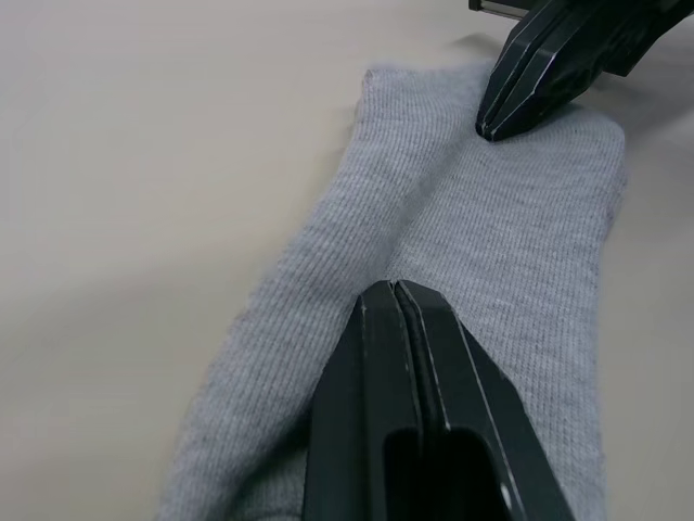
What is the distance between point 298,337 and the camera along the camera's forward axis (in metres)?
0.08

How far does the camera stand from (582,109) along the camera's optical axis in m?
0.15

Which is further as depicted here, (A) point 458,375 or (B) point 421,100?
(B) point 421,100

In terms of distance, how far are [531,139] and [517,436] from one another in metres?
0.11

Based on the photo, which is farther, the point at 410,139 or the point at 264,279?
the point at 410,139

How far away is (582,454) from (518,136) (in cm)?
10.2

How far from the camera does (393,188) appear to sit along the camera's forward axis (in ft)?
0.35

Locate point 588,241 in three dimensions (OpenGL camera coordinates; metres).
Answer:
(0.062, 0.005, -0.110)

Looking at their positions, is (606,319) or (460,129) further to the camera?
(460,129)

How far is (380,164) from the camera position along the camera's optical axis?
0.367 ft

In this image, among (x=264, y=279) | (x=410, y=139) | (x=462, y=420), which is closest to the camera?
(x=462, y=420)

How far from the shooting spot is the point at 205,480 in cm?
6.2

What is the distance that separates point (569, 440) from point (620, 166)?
3.55 inches

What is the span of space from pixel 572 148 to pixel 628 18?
5.3 cm

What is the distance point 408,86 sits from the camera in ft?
0.46

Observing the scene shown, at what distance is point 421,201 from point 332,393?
0.07m

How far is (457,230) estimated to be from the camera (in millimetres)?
111

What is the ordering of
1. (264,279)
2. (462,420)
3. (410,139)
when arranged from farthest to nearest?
(410,139), (264,279), (462,420)

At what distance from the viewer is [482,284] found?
0.326 feet

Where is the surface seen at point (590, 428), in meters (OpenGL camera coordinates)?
(0.044, -0.031, -0.077)

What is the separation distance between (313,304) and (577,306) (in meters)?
0.06

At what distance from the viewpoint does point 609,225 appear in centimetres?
11.6

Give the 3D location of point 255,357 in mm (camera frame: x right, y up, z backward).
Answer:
(-16, -17, -74)
